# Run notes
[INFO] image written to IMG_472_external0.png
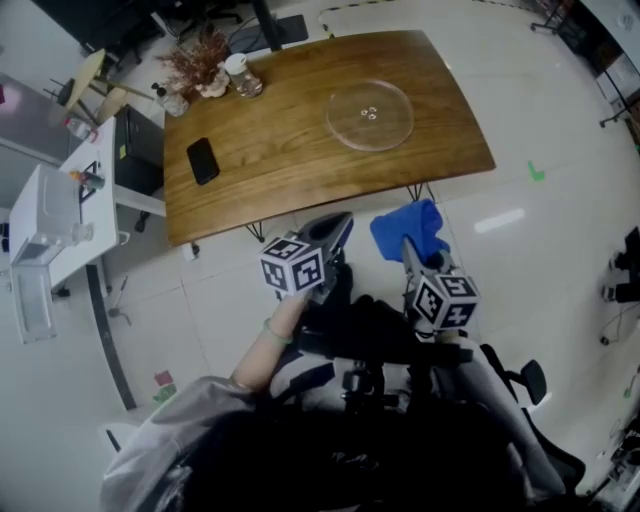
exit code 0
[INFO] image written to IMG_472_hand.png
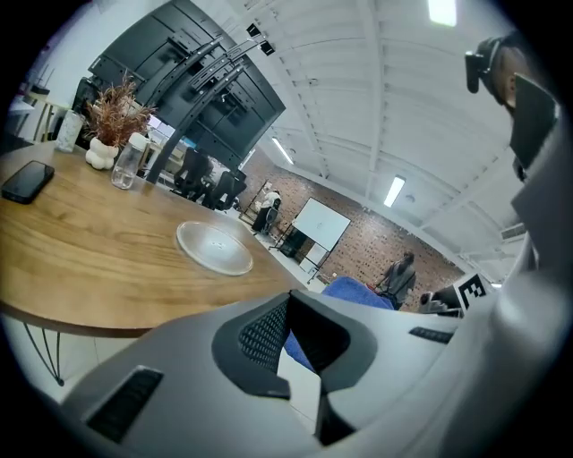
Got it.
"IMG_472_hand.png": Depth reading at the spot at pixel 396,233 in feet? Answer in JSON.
{"estimate_ft": 10.0}

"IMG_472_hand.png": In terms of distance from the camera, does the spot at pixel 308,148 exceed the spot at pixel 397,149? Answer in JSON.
{"estimate": true}

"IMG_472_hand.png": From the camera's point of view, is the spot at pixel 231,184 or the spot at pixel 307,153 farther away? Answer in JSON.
{"estimate": "spot at pixel 307,153"}

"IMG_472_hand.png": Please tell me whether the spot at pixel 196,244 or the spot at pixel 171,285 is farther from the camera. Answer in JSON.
{"estimate": "spot at pixel 196,244"}

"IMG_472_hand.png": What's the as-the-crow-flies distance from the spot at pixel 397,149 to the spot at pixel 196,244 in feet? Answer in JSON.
{"estimate_ft": 9.2}

